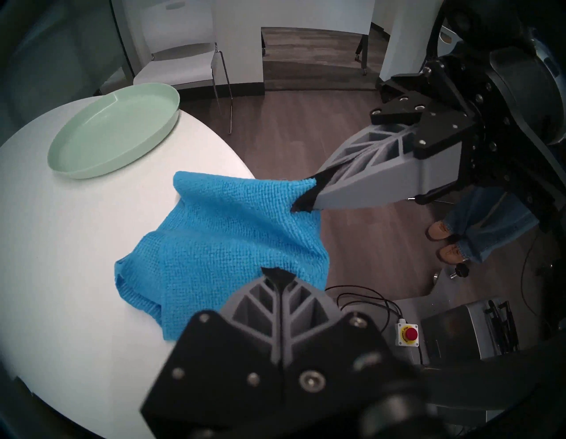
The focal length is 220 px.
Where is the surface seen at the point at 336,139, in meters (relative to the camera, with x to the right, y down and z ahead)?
(0.375, -0.534, 1.437)

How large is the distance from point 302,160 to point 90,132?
115.8 centimetres

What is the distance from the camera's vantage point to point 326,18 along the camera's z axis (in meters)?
1.718

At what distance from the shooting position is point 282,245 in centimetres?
12.7

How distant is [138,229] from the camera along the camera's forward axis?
17.0cm

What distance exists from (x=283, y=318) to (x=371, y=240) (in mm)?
1013

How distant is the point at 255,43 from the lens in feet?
4.681

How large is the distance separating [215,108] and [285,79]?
0.781 metres

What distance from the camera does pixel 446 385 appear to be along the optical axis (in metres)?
0.348

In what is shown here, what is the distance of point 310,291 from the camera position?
94 mm

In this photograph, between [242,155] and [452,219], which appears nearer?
[452,219]

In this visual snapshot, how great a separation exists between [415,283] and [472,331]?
0.418 metres

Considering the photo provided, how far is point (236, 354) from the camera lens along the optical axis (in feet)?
0.197

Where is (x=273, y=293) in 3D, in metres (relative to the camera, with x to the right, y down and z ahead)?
(-0.004, 0.035, 0.097)

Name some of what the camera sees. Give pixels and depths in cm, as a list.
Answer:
- napkin (219, 242): 12.6 cm

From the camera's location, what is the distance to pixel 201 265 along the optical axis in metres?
0.121

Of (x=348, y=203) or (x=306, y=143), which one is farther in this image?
(x=306, y=143)

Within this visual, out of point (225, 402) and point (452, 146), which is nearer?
point (225, 402)
